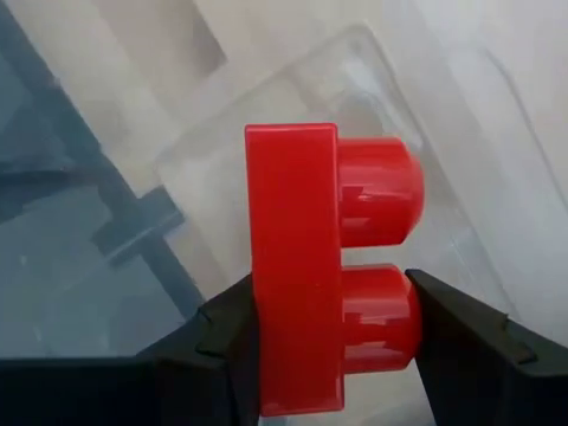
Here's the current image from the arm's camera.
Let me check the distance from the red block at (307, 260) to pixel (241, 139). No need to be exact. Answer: 0.15 m
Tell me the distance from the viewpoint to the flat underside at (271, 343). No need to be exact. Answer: 0.08 m
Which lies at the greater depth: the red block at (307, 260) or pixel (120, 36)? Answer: pixel (120, 36)
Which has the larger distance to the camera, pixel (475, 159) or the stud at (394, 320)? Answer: pixel (475, 159)
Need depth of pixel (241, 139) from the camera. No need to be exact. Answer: 0.22 m
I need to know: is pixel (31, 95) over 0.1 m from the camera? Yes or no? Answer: yes
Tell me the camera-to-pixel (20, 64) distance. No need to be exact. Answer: 0.23 m
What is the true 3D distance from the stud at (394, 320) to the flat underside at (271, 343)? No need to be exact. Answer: 0.03 m
